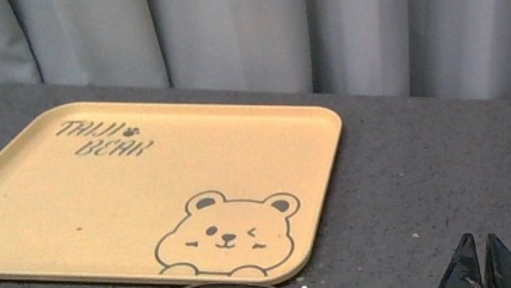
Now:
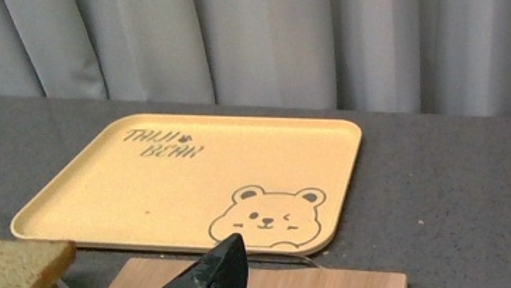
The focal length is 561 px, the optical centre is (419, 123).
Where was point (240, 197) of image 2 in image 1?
[196, 206]
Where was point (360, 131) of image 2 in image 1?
[339, 120]
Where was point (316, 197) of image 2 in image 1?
[288, 205]
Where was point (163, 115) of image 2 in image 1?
[105, 104]
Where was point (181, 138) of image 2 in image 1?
[127, 131]
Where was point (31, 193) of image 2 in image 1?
out of view
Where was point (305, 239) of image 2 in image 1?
[274, 261]
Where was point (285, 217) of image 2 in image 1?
[250, 232]
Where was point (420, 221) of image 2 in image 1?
[414, 234]
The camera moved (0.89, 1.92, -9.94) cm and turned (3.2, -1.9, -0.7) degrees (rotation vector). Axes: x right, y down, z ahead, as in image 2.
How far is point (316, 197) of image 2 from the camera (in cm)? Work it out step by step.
Match in image 1: (288, 205)
Lens distortion: small
Without the rotation = (288, 205) rotated by (-3.2, 1.9, 0.7) degrees = (305, 235)
Disparity in y = 235 − 197 = 38 px
Pixels from centre = 235 − 123 = 112 px
Depth = (focal length × move down − pixels from centre × move ahead) / disparity = (561 × 1.92 − 112 × (-9.94)) / 38 = (1077.12 − (-1113.28)) / 38 = 2190.4 / 38 = 57.6 cm
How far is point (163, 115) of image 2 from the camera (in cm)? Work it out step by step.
Match in image 1: (105, 104)
Lens distortion: small
Without the rotation = (105, 104) rotated by (-3.2, 1.9, 0.7) degrees = (129, 132)
Disparity in x = 129 − 163 = -34 px
Pixels from centre = 129 − 419 = -290 px
Depth = (focal length × move right − pixels from centre × move ahead) / disparity = (561 × 0.89 − (-290) × (-9.94)) / (-34) = (499.29 − 2882.6) / (-34) = -2383.31 / (-34) = 70.1 cm
